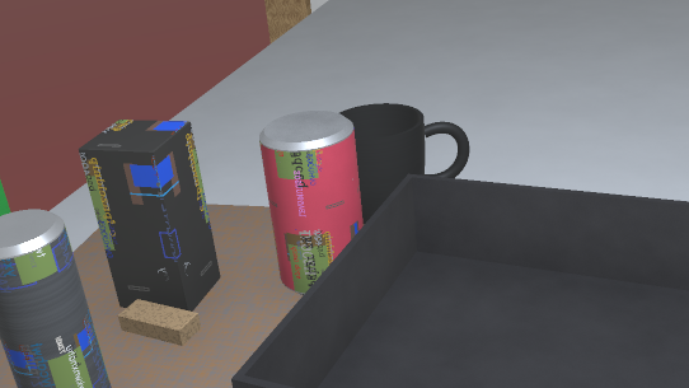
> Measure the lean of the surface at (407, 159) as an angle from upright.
around 2 deg
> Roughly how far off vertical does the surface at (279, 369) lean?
around 0 deg
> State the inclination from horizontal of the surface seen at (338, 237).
around 90 deg
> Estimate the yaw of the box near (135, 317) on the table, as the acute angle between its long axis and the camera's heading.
around 61 deg
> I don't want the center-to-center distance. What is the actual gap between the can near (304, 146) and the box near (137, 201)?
around 4.8 cm
